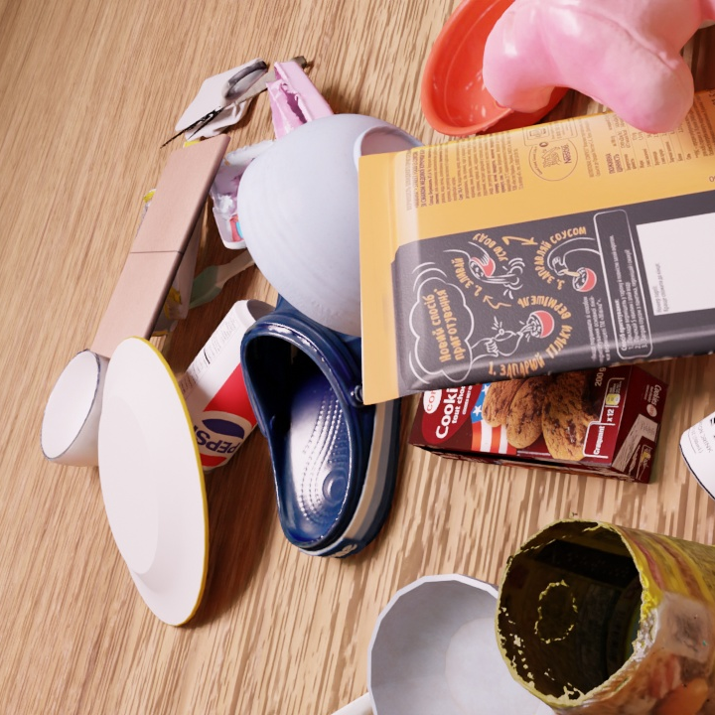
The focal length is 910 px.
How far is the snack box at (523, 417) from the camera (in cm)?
49.5
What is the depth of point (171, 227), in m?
0.86
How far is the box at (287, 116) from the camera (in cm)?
74.9
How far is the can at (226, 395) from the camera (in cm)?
71.4
